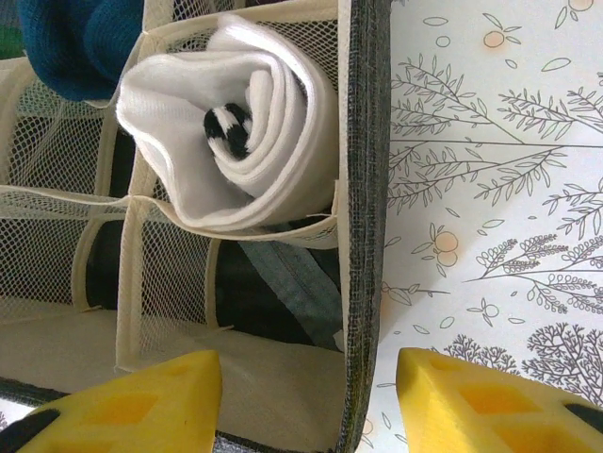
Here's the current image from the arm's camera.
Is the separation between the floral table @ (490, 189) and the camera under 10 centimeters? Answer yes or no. No.
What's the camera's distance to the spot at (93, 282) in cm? 21.5 centimeters.
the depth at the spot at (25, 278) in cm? 18.9 centimeters.
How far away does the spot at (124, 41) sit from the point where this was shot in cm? 14.2 centimeters.
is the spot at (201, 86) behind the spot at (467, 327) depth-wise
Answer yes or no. No.
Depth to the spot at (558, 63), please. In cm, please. 16.4 centimeters.
